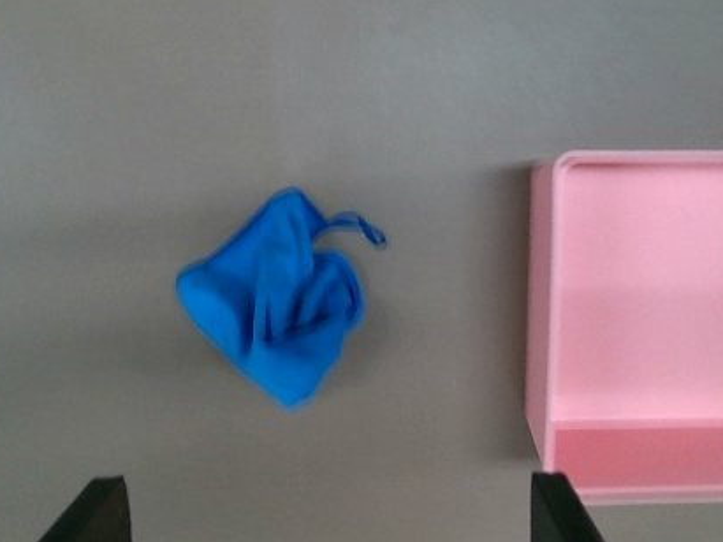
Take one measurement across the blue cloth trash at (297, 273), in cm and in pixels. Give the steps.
Physical size ≈ 14.6 cm
Edge pixels: (228, 356), (351, 211)
Size in pixels = √((351 - 228)² + (356 - 211)²) = 190 px
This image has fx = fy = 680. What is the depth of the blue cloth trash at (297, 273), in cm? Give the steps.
Distance from the camera = focal length × physical size / size in pixels = 680 × 14.6 / 190 = 52.3 cm
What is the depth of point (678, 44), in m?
0.523
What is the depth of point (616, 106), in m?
0.530
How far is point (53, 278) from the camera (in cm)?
54.9
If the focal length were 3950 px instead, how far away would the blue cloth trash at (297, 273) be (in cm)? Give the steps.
Distance from the camera = focal length × physical size / size in pixels = 3950 × 14.6 / 190 = 303.5 cm
